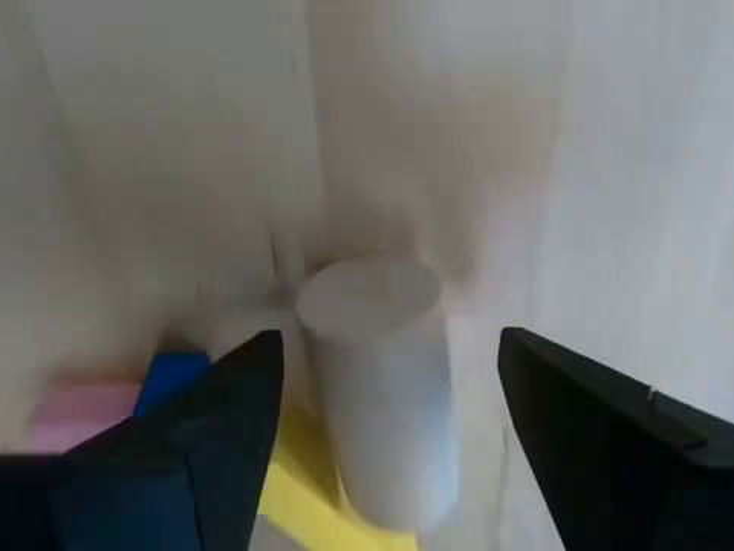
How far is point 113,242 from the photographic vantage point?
0.328 feet

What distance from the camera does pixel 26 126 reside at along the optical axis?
8.7 cm

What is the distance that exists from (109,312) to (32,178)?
3.3 cm

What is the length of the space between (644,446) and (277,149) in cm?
7.6

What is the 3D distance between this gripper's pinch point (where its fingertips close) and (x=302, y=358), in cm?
2.3

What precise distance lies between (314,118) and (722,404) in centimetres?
14.1

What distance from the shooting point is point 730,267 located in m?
0.123

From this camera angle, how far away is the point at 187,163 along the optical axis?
9.4 cm

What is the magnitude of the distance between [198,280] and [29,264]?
0.114 feet

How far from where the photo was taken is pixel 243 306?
0.112 m

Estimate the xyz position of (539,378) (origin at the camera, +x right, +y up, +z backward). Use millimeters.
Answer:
(30, -18, -90)

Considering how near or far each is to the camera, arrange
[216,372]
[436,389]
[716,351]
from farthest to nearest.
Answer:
[716,351], [436,389], [216,372]

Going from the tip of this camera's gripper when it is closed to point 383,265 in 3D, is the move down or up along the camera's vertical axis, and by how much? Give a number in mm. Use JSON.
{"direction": "up", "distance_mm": 20}

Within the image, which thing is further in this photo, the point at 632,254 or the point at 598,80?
the point at 632,254

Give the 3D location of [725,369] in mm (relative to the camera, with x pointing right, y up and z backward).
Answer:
(98, -26, -140)

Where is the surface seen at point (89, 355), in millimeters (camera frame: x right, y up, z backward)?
(-65, -19, -113)

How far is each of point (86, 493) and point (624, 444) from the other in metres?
0.065

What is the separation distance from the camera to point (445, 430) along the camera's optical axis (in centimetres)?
10.9

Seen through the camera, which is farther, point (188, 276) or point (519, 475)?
point (519, 475)

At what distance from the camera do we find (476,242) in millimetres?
111

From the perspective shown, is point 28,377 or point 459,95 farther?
point 28,377

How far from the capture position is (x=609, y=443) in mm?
72

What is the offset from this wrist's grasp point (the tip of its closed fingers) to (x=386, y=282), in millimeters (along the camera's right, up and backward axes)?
(-1, 16, 8)

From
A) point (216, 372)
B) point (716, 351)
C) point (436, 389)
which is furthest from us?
point (716, 351)

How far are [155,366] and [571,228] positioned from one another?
0.325 ft

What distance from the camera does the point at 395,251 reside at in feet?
0.358

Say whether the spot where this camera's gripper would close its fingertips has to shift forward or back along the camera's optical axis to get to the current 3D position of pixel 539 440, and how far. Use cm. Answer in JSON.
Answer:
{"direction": "back", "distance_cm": 1.8}
